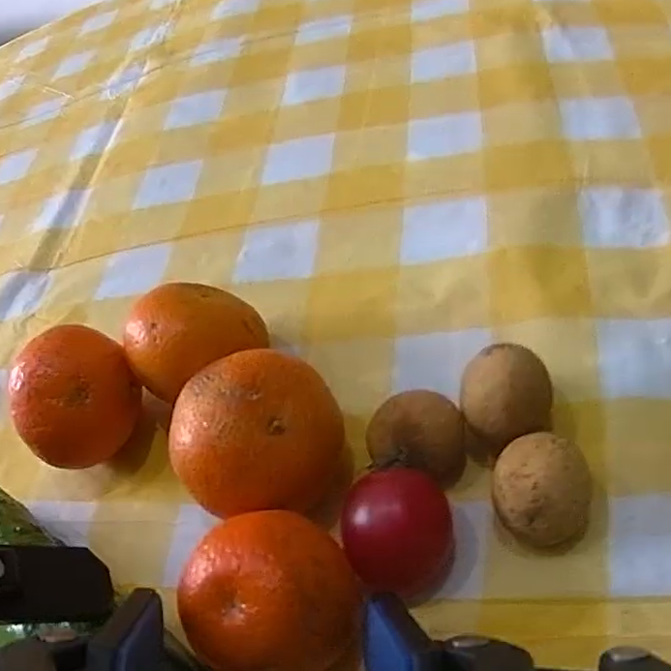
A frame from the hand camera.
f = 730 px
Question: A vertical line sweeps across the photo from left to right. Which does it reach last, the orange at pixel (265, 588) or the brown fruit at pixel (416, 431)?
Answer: The brown fruit.

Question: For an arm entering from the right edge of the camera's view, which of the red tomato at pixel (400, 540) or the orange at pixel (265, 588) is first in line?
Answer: The red tomato.

